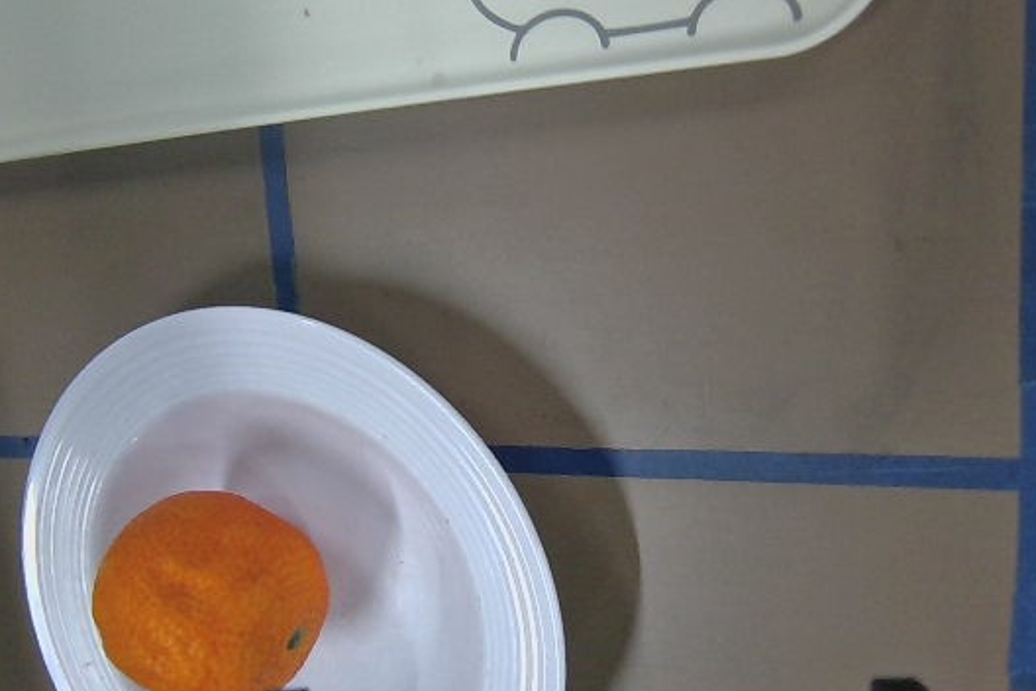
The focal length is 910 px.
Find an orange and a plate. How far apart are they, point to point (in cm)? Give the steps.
Orange: at (210, 595), depth ≈ 27.8 cm
Plate: at (432, 674), depth ≈ 33.1 cm
Offset across the image ≈ 7.5 cm
Depth offset = 33.1 − 27.8 = 5.3 cm
Total distance = √(offset across the image² + depth offset²) = √(7.5² + 5.3²) = 9.2 cm
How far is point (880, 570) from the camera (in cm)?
28.0
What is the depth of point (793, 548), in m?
0.288
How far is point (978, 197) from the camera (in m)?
0.252
